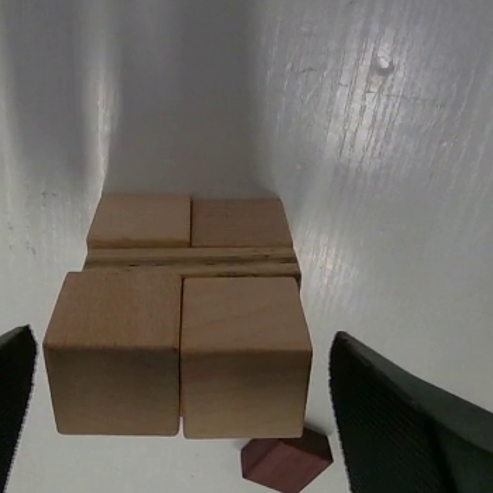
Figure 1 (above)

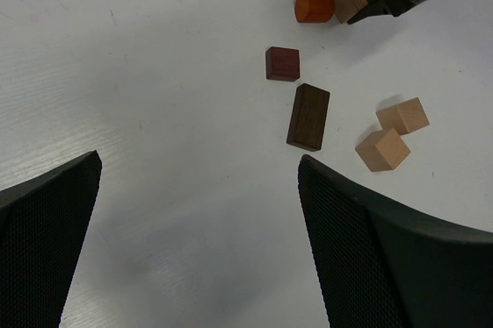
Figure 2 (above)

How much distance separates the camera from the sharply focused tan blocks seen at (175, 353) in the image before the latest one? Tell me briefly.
It's 12.2 cm away.
